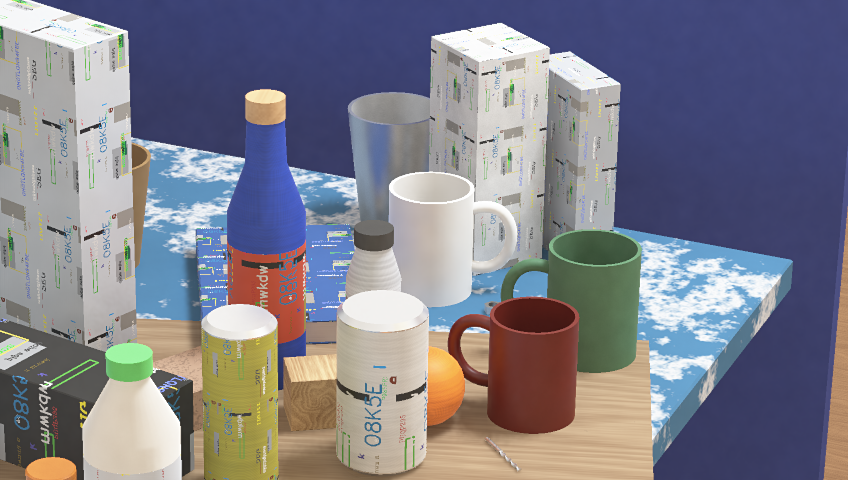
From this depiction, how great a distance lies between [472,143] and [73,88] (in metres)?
0.394

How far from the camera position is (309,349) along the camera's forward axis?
2095 millimetres

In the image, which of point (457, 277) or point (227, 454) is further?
point (457, 277)

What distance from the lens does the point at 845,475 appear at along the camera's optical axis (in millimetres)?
3679

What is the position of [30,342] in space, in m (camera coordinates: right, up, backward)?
(-0.289, -0.075, -1.930)

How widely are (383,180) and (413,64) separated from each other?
251mm

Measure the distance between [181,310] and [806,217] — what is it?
23.55 inches

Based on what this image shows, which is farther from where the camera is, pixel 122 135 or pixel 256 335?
pixel 122 135

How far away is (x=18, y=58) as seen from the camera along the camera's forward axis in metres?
1.963

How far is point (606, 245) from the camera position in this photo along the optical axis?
2095 millimetres

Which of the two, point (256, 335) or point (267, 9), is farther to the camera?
point (267, 9)

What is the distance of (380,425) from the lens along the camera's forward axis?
6.177 ft

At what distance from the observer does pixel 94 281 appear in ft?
6.574

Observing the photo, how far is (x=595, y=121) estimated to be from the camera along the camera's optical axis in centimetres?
219.6

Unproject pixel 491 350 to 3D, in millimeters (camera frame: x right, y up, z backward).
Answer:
(51, -83, -1967)

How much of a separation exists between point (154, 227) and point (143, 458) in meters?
0.654

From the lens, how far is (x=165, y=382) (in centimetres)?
187.4
